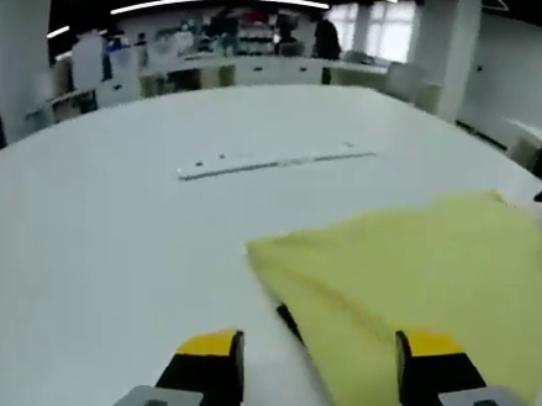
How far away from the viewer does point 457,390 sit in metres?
0.05

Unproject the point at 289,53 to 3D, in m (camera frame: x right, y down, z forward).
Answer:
(0.202, -2.435, 3.782)

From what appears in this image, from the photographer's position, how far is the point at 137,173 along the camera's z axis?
12.53 inches

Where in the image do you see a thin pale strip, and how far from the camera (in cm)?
(271,161), 34.2 cm

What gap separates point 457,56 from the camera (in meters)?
2.84

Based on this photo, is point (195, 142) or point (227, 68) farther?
point (227, 68)

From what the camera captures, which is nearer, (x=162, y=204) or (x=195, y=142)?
(x=162, y=204)

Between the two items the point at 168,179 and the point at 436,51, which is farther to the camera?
the point at 436,51

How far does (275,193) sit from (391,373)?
0.21m

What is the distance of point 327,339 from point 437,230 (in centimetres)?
16.5

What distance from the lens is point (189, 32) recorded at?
4647 millimetres

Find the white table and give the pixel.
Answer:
[73,253]

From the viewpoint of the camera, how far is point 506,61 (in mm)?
2553

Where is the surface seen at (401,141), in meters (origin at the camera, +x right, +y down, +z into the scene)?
(0.242, -0.122, 0.443)

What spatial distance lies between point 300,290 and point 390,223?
116 millimetres

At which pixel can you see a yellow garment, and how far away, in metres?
(431, 278), 0.170 metres

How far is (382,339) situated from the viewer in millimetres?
132

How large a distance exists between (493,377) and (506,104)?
4.94 metres

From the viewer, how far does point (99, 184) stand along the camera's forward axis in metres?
0.30

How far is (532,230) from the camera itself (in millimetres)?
209
